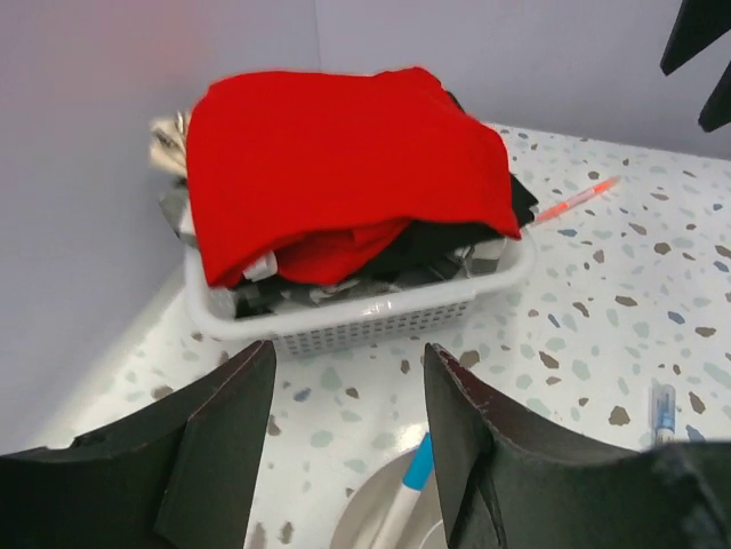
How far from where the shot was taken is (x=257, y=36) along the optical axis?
554mm

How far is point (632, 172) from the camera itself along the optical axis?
57.5 centimetres

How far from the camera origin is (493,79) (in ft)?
2.200

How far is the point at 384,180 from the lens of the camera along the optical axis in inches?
12.08

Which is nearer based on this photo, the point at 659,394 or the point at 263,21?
the point at 659,394

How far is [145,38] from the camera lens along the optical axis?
0.391 m

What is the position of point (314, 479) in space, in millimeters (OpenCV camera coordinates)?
(-44, 152, 335)

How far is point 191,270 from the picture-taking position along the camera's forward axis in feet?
1.081

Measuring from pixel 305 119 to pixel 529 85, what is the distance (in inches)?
16.94

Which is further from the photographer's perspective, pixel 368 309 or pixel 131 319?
pixel 131 319

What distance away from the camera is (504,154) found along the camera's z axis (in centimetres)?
34.6

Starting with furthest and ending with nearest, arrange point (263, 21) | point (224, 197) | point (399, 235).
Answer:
point (263, 21)
point (224, 197)
point (399, 235)

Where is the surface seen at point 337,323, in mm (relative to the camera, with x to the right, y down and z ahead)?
(-24, 31, 305)

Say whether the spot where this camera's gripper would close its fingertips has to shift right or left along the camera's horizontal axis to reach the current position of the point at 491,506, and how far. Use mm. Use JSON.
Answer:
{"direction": "right", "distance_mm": 27}

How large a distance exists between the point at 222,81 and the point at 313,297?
0.271 metres

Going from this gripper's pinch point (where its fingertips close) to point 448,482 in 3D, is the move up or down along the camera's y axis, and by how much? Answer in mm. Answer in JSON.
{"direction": "down", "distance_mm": 25}

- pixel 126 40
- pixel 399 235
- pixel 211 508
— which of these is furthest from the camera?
pixel 126 40

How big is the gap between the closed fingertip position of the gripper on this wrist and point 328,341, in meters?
0.230

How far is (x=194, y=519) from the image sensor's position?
0.262ft

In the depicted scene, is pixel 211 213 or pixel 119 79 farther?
pixel 119 79

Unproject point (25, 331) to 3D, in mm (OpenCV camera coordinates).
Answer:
(-270, 41, 343)

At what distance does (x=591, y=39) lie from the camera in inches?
23.38

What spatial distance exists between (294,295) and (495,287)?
153mm

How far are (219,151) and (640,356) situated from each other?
1.326 ft

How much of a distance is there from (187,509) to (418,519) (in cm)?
24.6

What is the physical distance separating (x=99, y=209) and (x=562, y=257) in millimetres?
454

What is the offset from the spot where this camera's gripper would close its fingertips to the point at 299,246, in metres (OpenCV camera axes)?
(-0.041, -0.046, 0.151)
